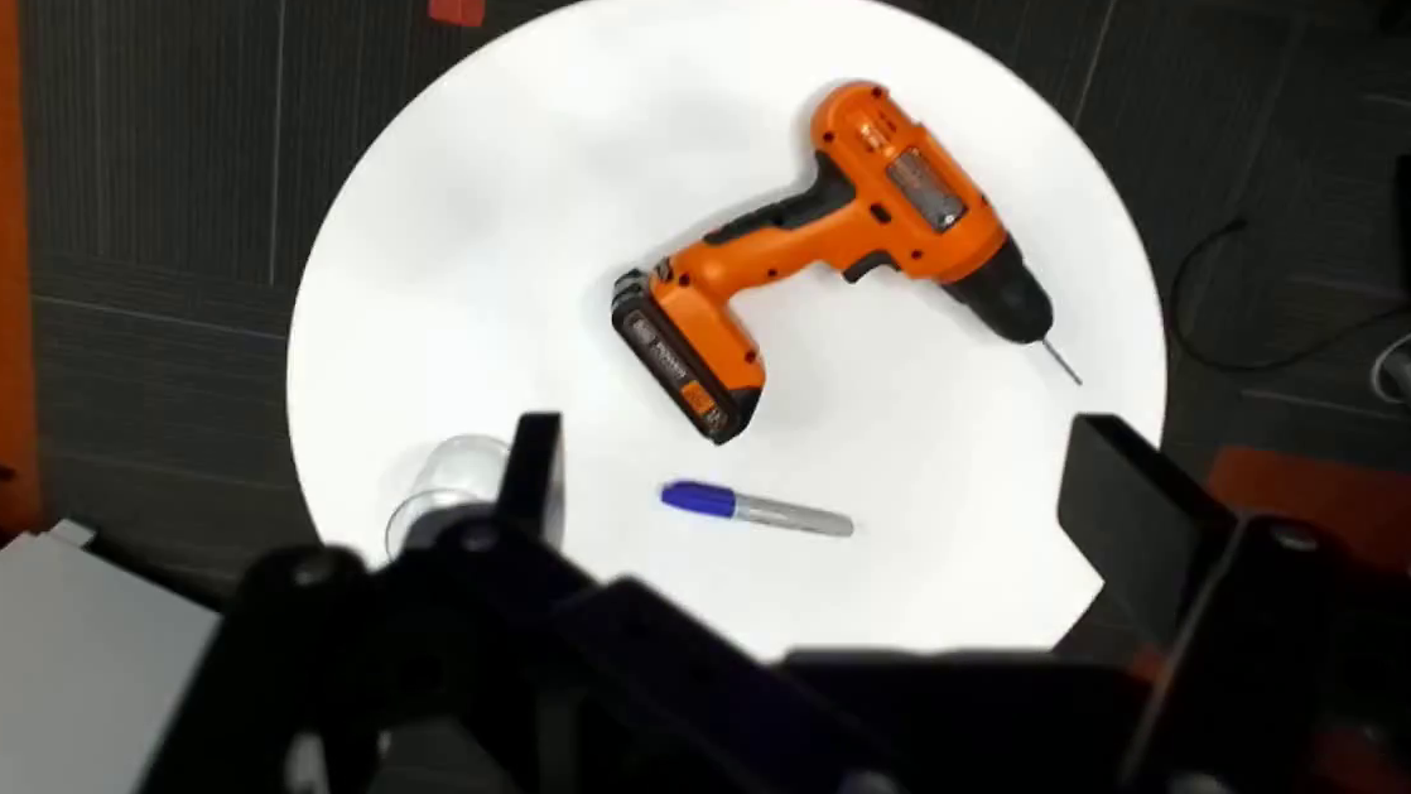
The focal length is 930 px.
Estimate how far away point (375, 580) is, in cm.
11.3
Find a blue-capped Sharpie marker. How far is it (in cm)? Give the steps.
Pixel: (693, 495)
Endpoints: (661, 490), (854, 526)
Span in the image = sqrt((854 - 661)^2 + (526 - 490)^2) = 196 px
Real span: about 14.1 cm
Distance = focal length * real span / span in the image = 930 * 14.1 / 196 = 66.9 cm
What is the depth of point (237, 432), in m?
1.41
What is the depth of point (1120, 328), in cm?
59.8
